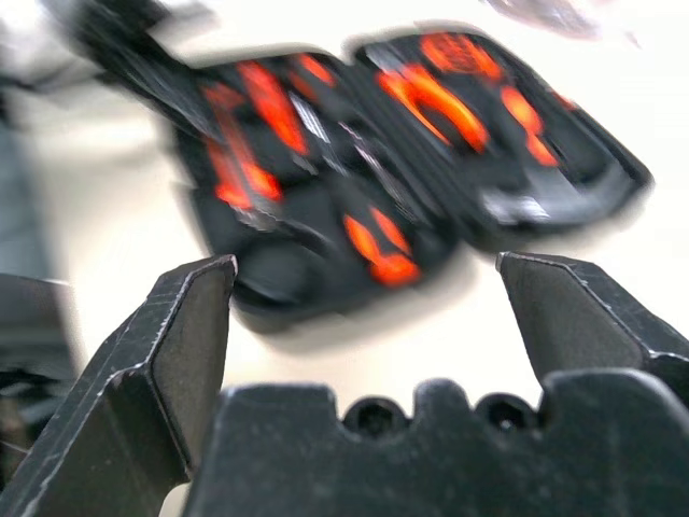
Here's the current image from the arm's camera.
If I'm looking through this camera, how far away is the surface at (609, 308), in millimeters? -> 64 millimeters
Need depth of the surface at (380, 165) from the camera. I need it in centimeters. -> 27.8 centimeters
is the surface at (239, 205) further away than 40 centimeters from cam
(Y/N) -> N
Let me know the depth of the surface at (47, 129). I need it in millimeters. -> 305 millimeters
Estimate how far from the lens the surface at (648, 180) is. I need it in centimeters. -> 28.6 centimeters
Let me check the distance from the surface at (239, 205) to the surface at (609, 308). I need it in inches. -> 8.6 inches
